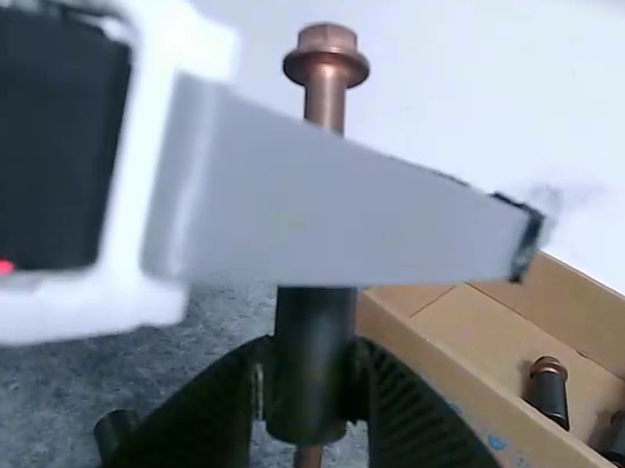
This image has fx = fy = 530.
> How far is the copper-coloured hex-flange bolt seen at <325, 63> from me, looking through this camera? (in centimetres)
11.6 centimeters
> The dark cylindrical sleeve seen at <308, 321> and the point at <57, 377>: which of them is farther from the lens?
the point at <57, 377>
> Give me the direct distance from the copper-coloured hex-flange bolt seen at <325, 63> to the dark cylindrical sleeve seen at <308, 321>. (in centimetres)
5.6 centimeters
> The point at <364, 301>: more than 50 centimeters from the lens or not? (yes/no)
no
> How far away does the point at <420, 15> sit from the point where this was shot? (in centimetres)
44.7 centimeters
